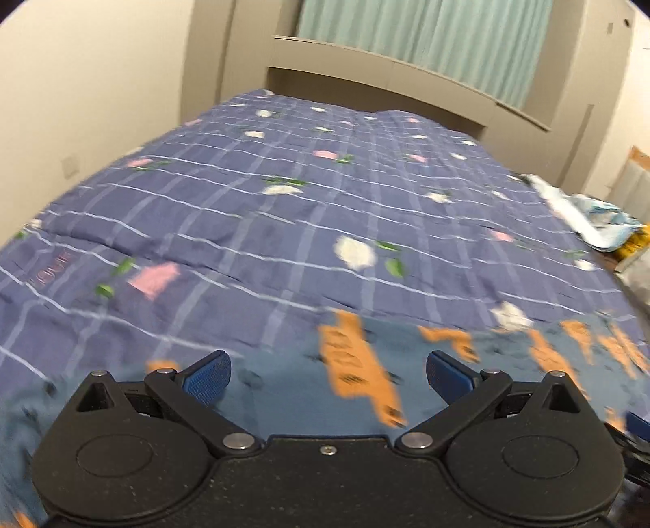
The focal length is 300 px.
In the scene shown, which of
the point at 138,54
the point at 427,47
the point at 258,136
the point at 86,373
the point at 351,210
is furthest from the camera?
the point at 427,47

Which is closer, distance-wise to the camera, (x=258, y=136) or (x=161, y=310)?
(x=161, y=310)

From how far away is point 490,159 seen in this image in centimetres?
93.0

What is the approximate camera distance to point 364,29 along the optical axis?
159.3 cm

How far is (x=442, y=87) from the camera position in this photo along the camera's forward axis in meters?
1.447

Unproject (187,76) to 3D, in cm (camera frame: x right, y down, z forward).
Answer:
(-89.7, -127.9, 144.6)

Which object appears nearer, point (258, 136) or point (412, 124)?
point (258, 136)

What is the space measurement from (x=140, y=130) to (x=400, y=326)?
5.647 feet

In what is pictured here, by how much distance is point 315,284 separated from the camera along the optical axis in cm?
27.1

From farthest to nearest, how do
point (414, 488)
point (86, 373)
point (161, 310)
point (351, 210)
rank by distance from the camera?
1. point (351, 210)
2. point (161, 310)
3. point (86, 373)
4. point (414, 488)

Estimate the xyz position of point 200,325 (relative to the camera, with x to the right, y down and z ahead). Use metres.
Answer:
(-0.093, 0.033, 0.205)

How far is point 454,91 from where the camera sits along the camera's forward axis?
145.2cm

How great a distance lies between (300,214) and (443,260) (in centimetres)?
18.4

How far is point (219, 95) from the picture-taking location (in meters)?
1.540

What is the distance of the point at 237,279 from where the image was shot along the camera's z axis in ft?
0.834

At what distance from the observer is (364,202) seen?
0.430 meters

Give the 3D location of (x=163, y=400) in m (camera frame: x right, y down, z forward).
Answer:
(-0.045, 0.033, 0.069)

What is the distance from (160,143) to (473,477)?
637 millimetres

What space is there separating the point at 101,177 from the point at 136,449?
46.1 cm

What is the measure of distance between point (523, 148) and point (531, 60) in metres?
0.889

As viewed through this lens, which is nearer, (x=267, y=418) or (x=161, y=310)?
(x=267, y=418)

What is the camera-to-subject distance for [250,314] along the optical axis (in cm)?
22.7

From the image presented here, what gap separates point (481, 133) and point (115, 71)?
2089 mm
